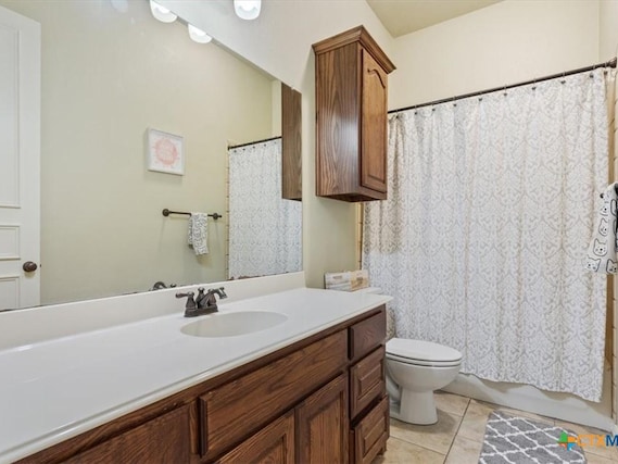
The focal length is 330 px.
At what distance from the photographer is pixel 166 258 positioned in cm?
122

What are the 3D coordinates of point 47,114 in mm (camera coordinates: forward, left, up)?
(920, 743, 333)

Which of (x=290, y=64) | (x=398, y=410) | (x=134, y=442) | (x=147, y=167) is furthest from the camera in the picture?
(x=398, y=410)

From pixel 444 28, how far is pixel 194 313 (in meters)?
2.94

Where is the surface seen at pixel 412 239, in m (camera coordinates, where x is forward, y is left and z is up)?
(2.49, -0.77, -0.06)

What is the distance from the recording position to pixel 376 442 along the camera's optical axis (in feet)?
5.02

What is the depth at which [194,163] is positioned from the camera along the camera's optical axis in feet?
4.41

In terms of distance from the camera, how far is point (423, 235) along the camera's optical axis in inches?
97.0

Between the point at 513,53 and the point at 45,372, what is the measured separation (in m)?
3.18

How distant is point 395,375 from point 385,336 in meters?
0.54

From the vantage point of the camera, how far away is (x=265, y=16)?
1.65m

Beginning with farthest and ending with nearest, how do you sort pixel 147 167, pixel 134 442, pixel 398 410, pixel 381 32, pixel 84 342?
pixel 381 32 > pixel 398 410 > pixel 147 167 > pixel 84 342 > pixel 134 442

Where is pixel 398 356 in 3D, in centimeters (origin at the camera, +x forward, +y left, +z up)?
(197, -52, -74)

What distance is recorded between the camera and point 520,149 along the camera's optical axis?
2.16 m

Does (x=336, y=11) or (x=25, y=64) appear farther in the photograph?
(x=336, y=11)

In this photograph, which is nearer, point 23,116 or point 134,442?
point 134,442

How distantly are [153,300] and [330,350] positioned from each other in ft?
2.10

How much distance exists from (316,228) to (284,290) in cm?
46

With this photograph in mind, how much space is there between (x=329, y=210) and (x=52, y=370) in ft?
5.47

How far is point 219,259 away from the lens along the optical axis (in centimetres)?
142

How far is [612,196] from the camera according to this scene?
148 centimetres

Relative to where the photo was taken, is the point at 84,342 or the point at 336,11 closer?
the point at 84,342

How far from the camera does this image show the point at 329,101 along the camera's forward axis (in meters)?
1.95
